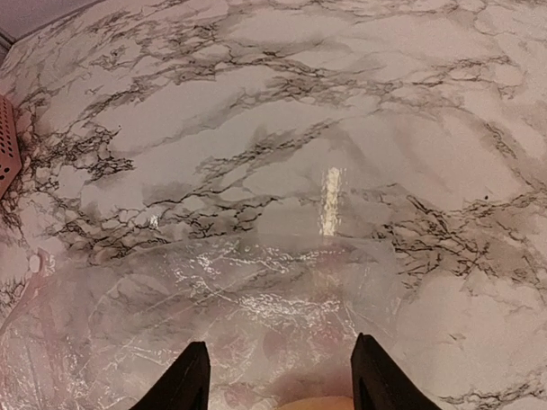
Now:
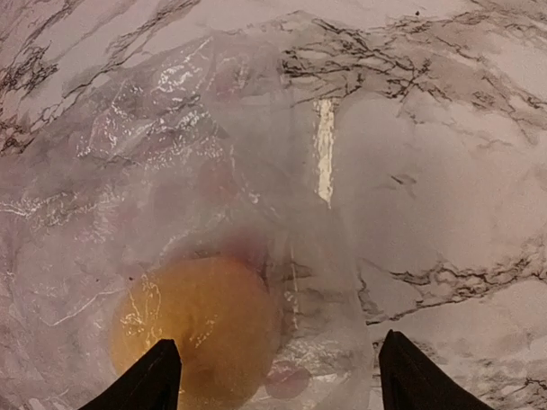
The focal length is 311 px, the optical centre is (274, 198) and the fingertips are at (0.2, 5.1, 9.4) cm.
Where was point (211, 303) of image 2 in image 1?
out of view
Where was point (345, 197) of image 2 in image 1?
[417, 348]
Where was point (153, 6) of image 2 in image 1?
[250, 133]
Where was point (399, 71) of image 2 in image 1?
[466, 253]
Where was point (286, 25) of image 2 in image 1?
[385, 198]
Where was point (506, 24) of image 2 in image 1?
out of view
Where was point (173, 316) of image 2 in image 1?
out of view
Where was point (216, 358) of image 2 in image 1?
out of view
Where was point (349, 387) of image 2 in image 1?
out of view
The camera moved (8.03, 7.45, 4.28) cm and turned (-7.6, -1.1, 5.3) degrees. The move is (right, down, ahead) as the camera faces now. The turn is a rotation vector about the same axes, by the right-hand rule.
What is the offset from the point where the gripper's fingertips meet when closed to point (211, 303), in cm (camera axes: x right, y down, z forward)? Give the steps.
Same point in image 1: out of view, so can't triangulate
Depth by eye ≈ 11.7 cm
Right of the camera ≈ -2.5 cm
Down from the camera ≈ 4.2 cm
Offset = (right, down, depth) - fingertips = (-2.5, 4.2, 11.7) - (0.2, 5.1, 9.4) = (-2.7, -0.9, 2.3) cm
Between the fingers? no
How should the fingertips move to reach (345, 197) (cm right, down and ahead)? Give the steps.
Same point in image 1: (417, 348)
Lens distortion: too large to triangulate
Depth by eye ≈ 16.0 cm
Right of the camera = (x - centre x) · depth / focal length = (345 - 274) · 16.0 / 311 = 3.7 cm
Down from the camera = (y - centre y) · depth / focal length = (197 - 198) · 16.0 / 311 = -0.1 cm
Offset = (right, down, depth) - fingertips = (3.7, -0.1, 16.0) - (0.2, 5.1, 9.4) = (3.5, -5.2, 6.6) cm
Between the fingers? no
